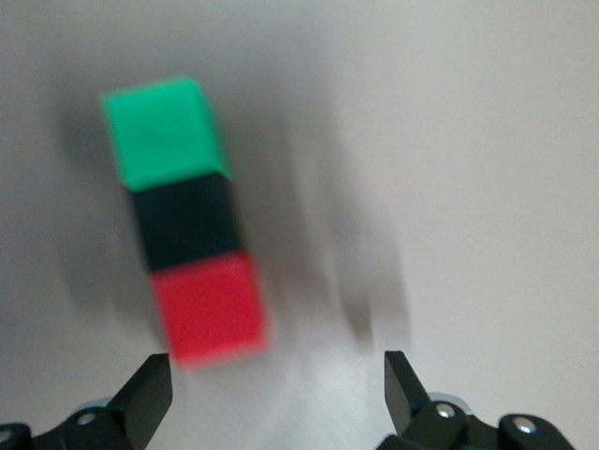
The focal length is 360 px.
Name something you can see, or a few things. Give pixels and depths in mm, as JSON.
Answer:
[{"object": "green cube", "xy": [166, 131], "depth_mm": 130}]

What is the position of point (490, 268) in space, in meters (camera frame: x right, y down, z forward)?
(0.094, 0.021, 0.179)

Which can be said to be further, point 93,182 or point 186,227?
point 93,182

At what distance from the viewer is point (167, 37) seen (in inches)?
6.81

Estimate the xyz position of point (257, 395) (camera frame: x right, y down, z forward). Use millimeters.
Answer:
(-21, 80, 171)

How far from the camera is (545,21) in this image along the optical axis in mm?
183

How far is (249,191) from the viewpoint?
173mm

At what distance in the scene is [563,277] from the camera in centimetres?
18.1

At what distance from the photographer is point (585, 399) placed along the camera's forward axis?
180mm

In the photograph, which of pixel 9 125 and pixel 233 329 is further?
pixel 9 125

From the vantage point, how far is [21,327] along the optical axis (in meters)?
0.166

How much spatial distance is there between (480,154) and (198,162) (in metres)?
0.137

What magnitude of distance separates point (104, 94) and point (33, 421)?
0.508 feet

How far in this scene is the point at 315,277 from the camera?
174mm

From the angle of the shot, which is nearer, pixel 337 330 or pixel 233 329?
pixel 233 329

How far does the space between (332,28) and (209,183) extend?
4.17 inches

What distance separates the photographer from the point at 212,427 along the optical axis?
0.170 meters

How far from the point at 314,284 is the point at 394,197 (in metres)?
0.058
